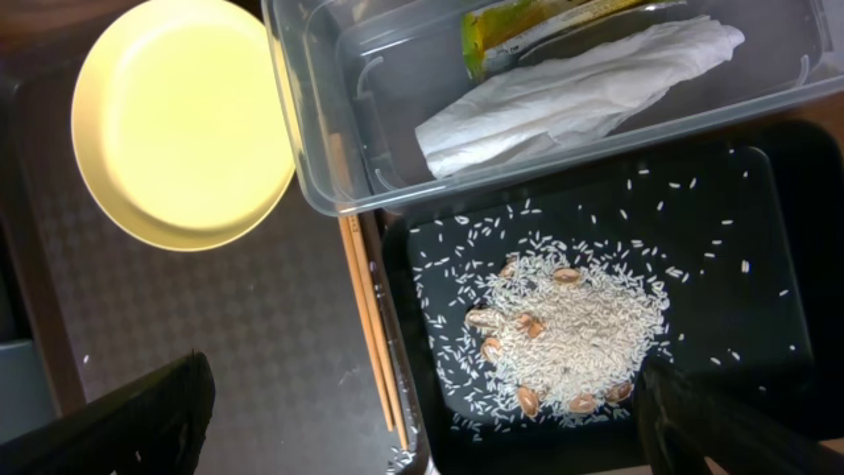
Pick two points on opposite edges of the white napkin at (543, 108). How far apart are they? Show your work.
Actual size ≈ 19.3 cm
Endpoints: (421, 146), (732, 50)
Size in pixels = √((732 - 421)² + (146 - 50)²) = 325 px
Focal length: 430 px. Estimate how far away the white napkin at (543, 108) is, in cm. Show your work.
Depth = focal length · actual size / size in pixels = 430 · 19.3 / 325 = 25.5 cm
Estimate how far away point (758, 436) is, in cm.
6.2
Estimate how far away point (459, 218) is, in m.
0.306
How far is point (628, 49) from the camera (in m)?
0.264
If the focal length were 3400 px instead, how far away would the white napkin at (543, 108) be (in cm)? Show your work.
Depth = focal length · actual size / size in pixels = 3400 · 19.3 / 325 = 201.9 cm
